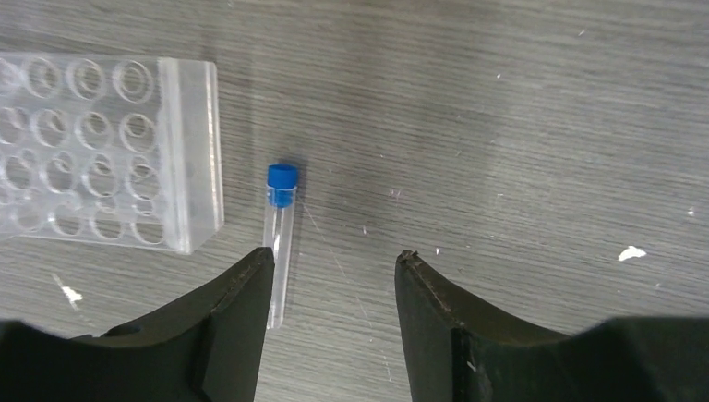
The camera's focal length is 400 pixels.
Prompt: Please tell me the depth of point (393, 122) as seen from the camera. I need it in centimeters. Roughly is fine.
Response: 17

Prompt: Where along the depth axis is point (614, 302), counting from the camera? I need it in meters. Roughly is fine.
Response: 0.18

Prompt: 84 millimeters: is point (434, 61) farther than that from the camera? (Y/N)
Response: Y

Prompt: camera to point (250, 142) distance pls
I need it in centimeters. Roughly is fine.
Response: 18

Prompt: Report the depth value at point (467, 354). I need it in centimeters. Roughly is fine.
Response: 7

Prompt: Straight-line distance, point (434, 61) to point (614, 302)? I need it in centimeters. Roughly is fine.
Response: 14

